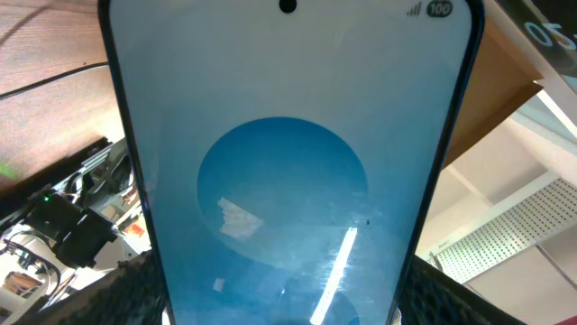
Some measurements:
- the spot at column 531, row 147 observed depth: 7.4 feet.
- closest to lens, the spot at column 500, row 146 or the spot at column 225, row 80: The spot at column 225, row 80.
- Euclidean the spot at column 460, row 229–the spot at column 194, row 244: 11.2 feet.
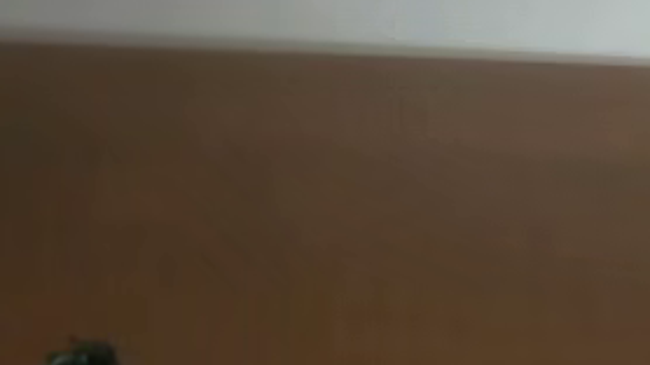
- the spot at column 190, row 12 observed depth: 2.2 feet.
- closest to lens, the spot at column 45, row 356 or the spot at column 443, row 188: The spot at column 45, row 356.
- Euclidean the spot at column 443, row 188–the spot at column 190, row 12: 1.0 feet.
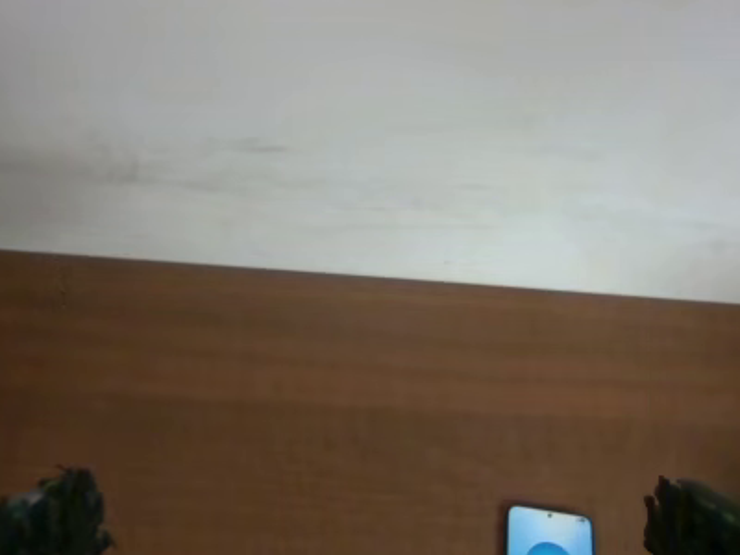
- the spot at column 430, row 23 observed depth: 1.4 feet.
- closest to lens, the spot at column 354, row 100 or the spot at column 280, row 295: The spot at column 354, row 100.
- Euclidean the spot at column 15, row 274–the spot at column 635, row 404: 2.1 feet.
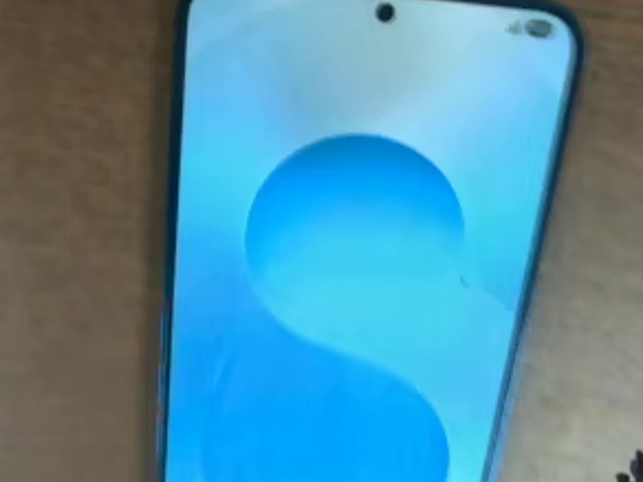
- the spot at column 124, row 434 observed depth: 0.5 feet.
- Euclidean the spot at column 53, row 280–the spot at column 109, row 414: 0.1 feet.
